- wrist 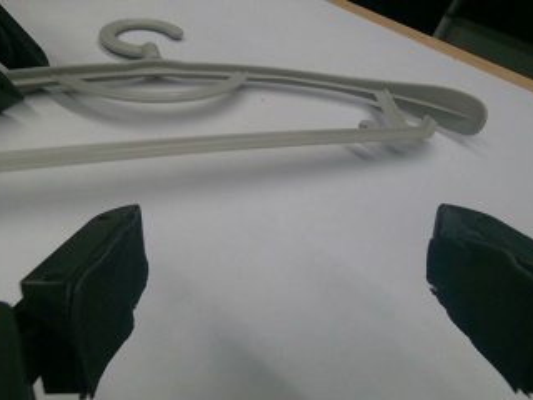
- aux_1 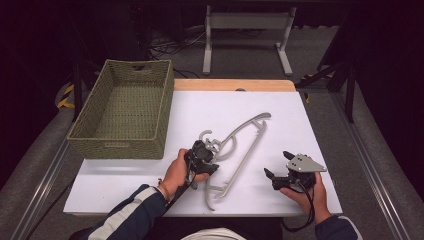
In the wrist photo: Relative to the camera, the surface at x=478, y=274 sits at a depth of 7.8 cm.
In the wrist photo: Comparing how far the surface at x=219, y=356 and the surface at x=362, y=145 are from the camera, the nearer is the surface at x=219, y=356.
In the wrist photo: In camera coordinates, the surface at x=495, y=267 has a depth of 7.4 cm.
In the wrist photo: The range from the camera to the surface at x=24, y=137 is 18.5 cm.
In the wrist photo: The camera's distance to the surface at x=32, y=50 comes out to 20.8 cm.
